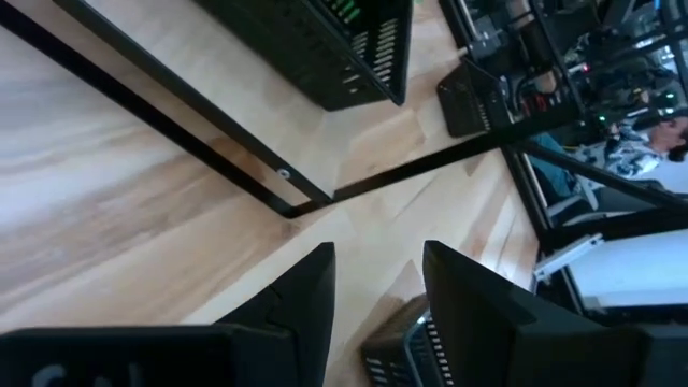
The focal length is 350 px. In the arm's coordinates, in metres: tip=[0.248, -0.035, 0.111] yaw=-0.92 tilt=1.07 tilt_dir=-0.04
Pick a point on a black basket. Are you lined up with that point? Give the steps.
Black basket: pixel (333, 42)
Going straight down, the gripper lands at: (191, 290)
Gap right in the image ≈ 0.014 m
Gap up in the image ≈ 0.125 m
Image right, in the arm's axes = (cos(yaw), sin(yaw)) = (cos(-0.92), sin(-0.92)) = (0.606, -0.796)
Image up, in the arm's axes = (-sin(yaw), cos(yaw)) = (0.796, 0.606)
Move = gap right × image right + gap up × image up = 0.014 × (0.606, -0.796) + 0.125 × (0.796, 0.606) = (0.108, 0.065) m
Goal = tip + move = (0.248, -0.035) + (0.108, 0.065) = (0.356, 0.030) m
Distance to move = √(0.108² + 0.065²) = 0.126 m
Lined up (within 0.02 m)? 0.126 ≥ 0.02, so no
